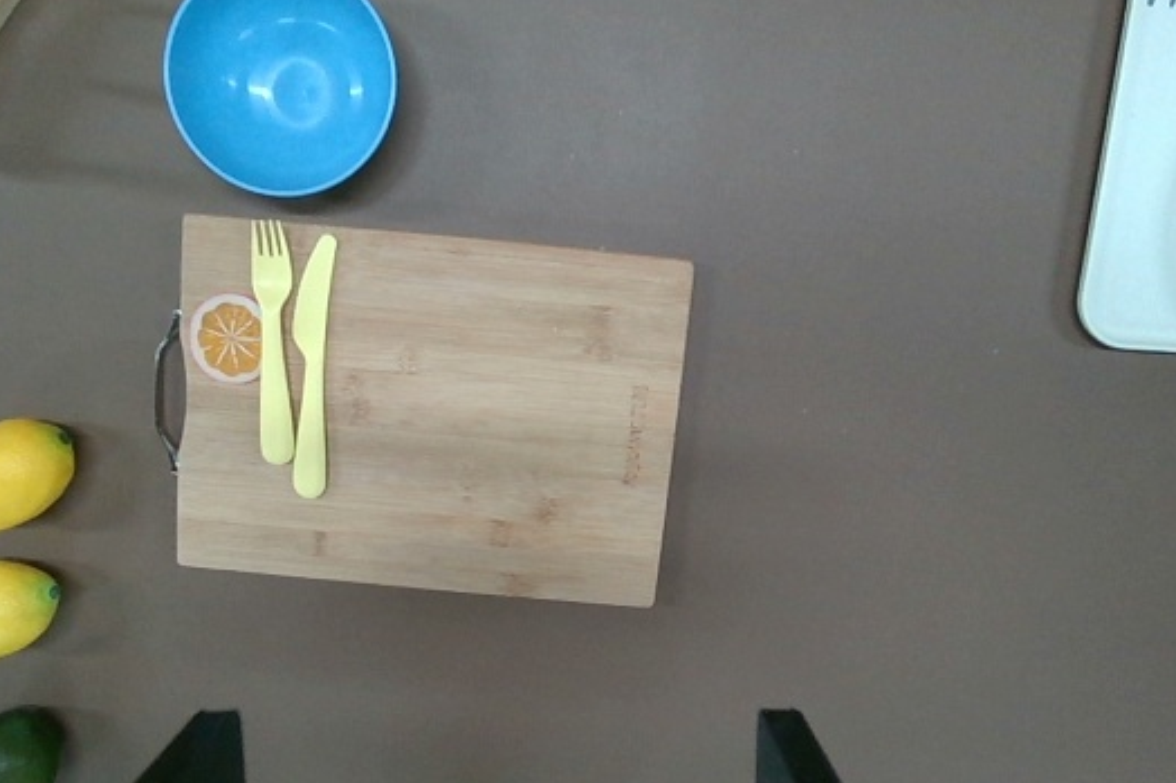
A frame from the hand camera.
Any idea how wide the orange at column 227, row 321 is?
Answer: I'd say 46 mm.
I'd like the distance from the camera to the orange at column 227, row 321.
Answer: It's 562 mm away.
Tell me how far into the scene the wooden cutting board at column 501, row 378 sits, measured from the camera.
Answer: 572 mm from the camera.
